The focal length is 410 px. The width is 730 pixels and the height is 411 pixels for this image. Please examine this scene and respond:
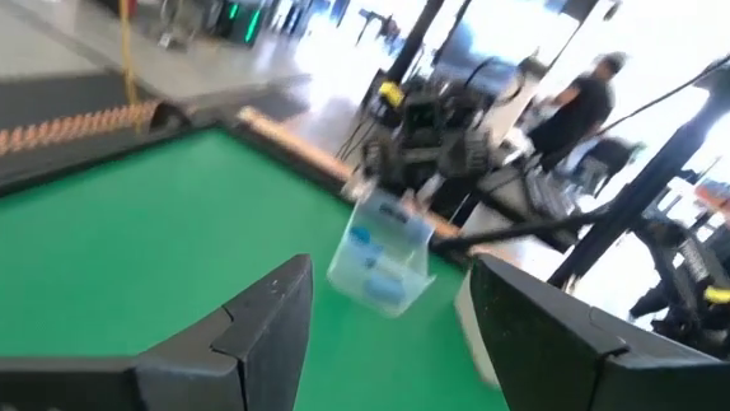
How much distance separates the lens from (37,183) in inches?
18.16

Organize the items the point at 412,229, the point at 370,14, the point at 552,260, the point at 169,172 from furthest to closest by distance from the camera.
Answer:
the point at 370,14 > the point at 552,260 > the point at 412,229 > the point at 169,172

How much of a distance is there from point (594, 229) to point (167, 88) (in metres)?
3.079

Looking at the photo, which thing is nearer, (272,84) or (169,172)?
(169,172)

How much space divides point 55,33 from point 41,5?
0.532 meters

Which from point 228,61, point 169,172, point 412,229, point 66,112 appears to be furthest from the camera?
point 228,61

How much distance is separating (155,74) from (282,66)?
2029 millimetres

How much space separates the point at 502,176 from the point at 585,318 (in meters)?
1.310

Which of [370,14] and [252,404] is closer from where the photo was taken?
[252,404]

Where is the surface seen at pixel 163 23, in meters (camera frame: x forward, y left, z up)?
(4.034, 2.013, 1.815)

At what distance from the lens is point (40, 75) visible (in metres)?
2.336

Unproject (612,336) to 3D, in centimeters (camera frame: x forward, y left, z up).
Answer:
(6.4, -3.8, -2.0)

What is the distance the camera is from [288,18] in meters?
4.870

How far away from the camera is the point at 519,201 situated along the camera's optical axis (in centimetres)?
118.3

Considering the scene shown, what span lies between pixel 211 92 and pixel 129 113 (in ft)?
3.209

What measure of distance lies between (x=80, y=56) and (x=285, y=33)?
2633mm

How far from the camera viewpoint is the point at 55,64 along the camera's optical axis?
2519 millimetres

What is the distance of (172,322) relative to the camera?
1.321 feet

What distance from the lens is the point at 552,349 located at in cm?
7.0

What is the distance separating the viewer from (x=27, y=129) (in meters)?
1.898

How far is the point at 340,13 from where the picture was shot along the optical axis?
4.745m

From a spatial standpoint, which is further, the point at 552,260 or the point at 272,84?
the point at 272,84

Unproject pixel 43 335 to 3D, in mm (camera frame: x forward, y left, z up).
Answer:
(333, 269, -109)
